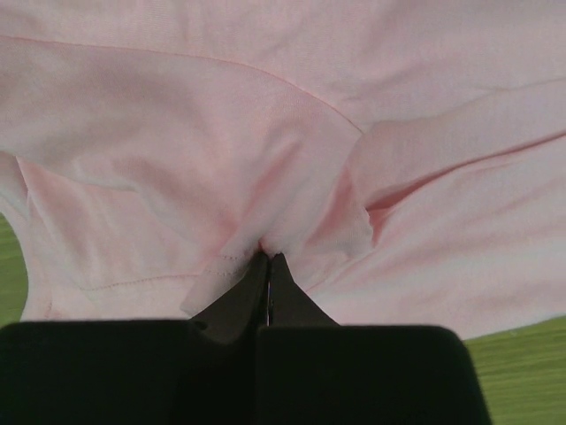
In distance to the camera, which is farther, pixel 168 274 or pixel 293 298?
pixel 168 274

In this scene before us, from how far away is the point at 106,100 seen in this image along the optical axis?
0.152 m

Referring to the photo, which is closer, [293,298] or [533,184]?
[293,298]

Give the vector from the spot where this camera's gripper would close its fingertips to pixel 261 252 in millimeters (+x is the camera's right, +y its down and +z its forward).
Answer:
(-4, -3, 1)

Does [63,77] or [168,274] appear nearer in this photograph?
[63,77]

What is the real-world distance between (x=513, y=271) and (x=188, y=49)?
0.201 meters

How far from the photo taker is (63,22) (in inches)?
5.63

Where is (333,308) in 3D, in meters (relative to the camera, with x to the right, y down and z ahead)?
(0.027, 0.052, 0.195)

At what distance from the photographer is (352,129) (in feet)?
0.515

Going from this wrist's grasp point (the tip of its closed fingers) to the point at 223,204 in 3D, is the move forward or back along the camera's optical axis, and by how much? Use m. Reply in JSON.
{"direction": "forward", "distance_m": 0.021}

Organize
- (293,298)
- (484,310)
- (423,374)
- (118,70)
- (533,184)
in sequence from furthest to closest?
(484,310) > (533,184) > (118,70) > (293,298) > (423,374)

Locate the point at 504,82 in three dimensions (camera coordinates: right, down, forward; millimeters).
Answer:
(95, -58, 149)

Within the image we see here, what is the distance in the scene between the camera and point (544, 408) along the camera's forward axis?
0.247 metres

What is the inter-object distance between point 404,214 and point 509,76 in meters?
0.074

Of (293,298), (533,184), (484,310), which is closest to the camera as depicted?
(293,298)

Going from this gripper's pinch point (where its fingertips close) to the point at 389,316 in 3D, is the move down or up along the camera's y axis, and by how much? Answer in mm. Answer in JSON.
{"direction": "down", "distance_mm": 40}

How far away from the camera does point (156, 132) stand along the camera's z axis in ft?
0.519

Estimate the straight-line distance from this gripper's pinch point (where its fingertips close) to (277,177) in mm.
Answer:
38

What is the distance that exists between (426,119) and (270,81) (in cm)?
7.2

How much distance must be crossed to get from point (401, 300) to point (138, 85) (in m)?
0.174

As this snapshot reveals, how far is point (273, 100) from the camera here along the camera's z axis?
151 millimetres

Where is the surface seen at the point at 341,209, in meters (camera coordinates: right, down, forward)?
(0.027, -0.003, 0.165)

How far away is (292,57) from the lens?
14.6 cm

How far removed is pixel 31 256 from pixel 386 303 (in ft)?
0.654

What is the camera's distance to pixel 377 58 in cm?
14.4

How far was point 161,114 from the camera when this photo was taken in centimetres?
15.5

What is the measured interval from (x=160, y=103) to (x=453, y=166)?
0.453ft
